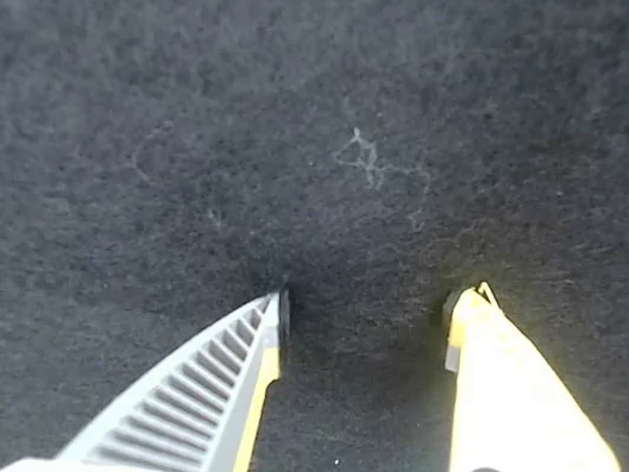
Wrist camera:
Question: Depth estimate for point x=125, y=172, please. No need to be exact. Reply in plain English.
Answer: Depth: 10 cm.

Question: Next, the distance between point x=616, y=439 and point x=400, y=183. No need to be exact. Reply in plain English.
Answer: It comes to 10 cm.

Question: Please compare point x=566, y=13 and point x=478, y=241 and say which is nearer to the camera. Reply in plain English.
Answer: Closer: point x=566, y=13

